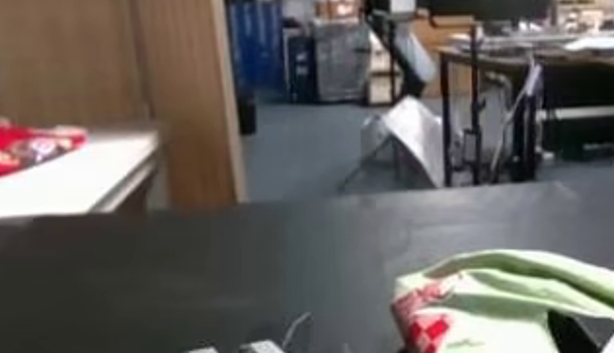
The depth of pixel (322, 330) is 0.4 metres.
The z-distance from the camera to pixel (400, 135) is 3.2 metres.
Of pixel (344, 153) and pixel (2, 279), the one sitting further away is pixel (344, 153).
